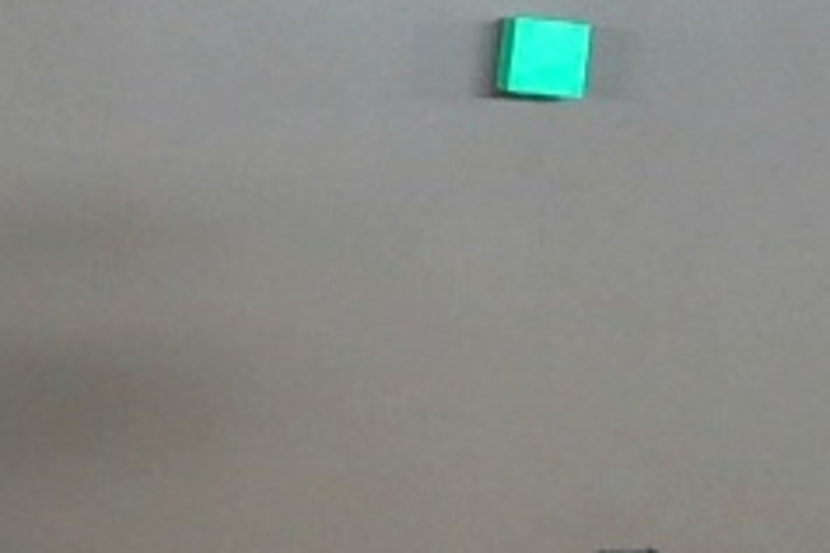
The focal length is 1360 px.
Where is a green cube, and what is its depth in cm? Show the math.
Position in the image: (541, 50)
Opposite edges: (497, 55), (591, 63)
Apparent size = √((591 − 497)² + (63 − 55)²) = 94 px
Physical size ≈ 4.4 cm
Depth = focal length × physical size / apparent size = 1360 × 4.4 / 94 = 63.7 cm
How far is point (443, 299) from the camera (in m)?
0.666
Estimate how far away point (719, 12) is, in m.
0.659
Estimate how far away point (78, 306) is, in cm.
66.6
